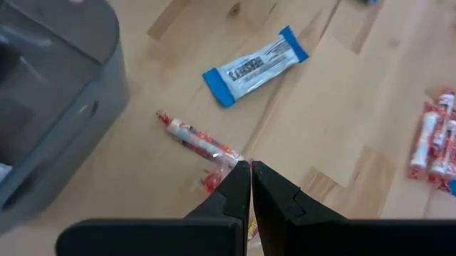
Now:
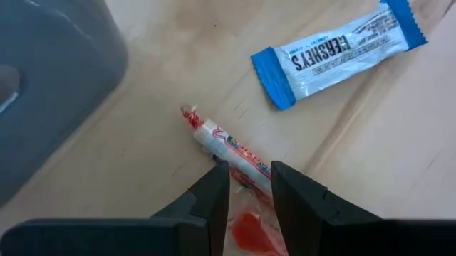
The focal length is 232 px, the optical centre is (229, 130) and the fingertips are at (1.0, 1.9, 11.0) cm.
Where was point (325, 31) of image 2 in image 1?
[248, 54]
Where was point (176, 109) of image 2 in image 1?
[153, 114]
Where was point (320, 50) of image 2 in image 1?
[246, 67]
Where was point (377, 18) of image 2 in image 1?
[278, 44]
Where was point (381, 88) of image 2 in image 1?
[289, 87]
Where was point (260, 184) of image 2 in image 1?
[215, 154]
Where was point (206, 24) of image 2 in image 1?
[169, 55]
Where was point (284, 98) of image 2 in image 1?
[228, 99]
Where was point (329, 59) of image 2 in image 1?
[252, 72]
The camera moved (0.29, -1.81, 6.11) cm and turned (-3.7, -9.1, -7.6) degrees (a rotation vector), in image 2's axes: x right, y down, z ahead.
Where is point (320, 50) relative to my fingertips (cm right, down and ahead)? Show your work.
In image 1: (246, 67)
Lens distortion: small
With the camera's turn undone = (246, 67) rotated by (3.7, 9.1, 7.6) degrees = (294, 54)
Disparity in x = 294 - 320 = -26 px
Pixels from centre = 294 - 229 = 65 px
Depth = (focal length * move right - pixels from centre * move ahead) / disparity = (232 * 0.29 - 65 * 6.11) / (-26) = (67.28 - 397.15) / (-26) = -329.87 / (-26) = 12.7 cm
Right of the camera = (x - centre x) * depth / focal length = (320 - 229) * 12.7 / 232 = 5.0 cm
Down from the camera = (y - centre y) * depth / focal length = (50 - 130) * 12.7 / 232 = -4.4 cm
From the fingertips = (right, down, depth) - fingertips = (5.0, -4.4, 12.7) - (1.0, 1.9, 11.0) = (4.0, -6.3, 1.7) cm
Between the fingers? no
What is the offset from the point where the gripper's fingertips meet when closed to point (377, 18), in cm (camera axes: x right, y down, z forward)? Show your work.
In image 1: (278, 44)
Lens distortion: small
With the camera's turn undone = (278, 44) rotated by (3.7, 9.1, 7.6) degrees = (333, 32)
Disparity in x = 333 - 377 = -44 px
Pixels from centre = 333 - 229 = 104 px
Depth = (focal length * move right - pixels from centre * move ahead) / disparity = (232 * 0.29 - 104 * 6.11) / (-44) = (67.28 - 635.44) / (-44) = -568.16 / (-44) = 12.9 cm
Right of the camera ~ 8.4 cm
Down from the camera ~ -6.3 cm
From the fingertips = (right, down, depth) - fingertips = (8.4, -6.3, 12.9) - (1.0, 1.9, 11.0) = (7.4, -8.2, 1.9) cm
Between the fingers? no
